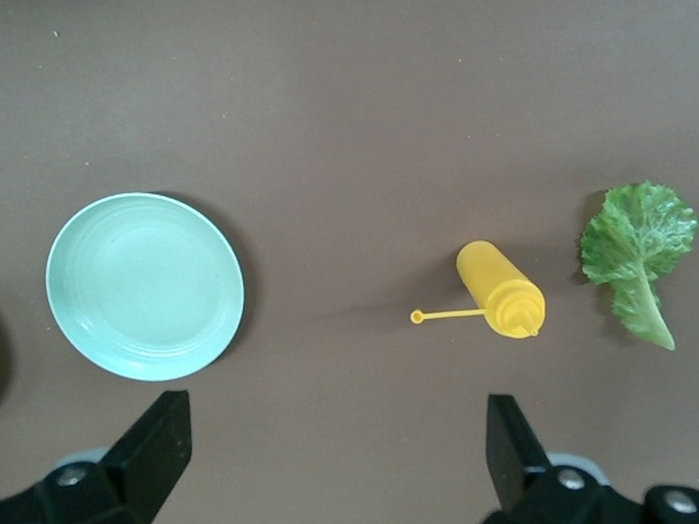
The gripper's remaining advance to be level with the yellow squeeze bottle at (511, 303) is 9 inches.
Relative to the jaws, the side-to-side position of the yellow squeeze bottle at (511, 303) is 5 inches right.
I can touch the lettuce leaf at (636, 239) with my fingertips by moving 11 inches right, 0 inches up and 14 inches forward.
The mint-green plate at (143, 275) appears at a camera distance of 21 inches.
The lateral shift required before the jaws line up with the mint-green plate at (143, 275) is 9 inches left.
